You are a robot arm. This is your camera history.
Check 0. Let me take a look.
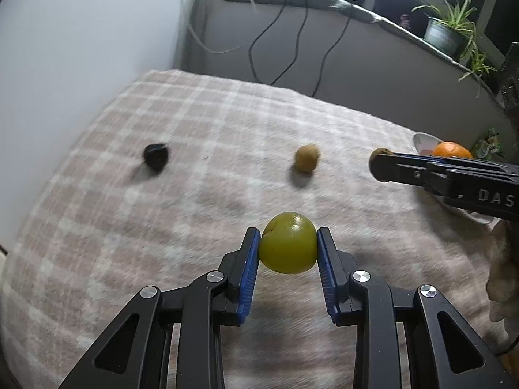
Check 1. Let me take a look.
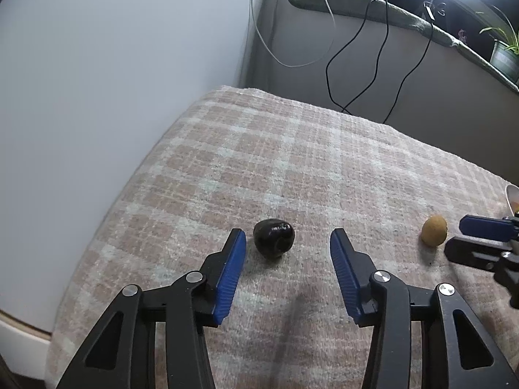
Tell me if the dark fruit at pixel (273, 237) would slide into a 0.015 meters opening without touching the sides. no
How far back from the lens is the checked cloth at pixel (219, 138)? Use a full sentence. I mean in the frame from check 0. The checked cloth at pixel (219, 138) lies at roughly 0.221 meters from the camera.
